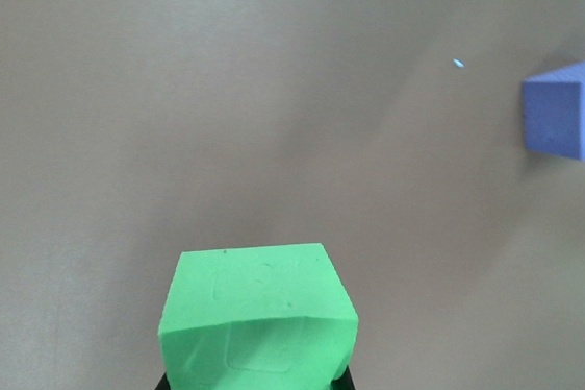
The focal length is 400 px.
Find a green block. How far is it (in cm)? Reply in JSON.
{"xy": [258, 326], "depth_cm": 12.1}
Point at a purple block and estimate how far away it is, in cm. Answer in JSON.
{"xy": [568, 100], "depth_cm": 29.3}
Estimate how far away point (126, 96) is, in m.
0.29
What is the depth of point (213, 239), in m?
0.33
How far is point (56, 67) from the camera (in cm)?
27.3
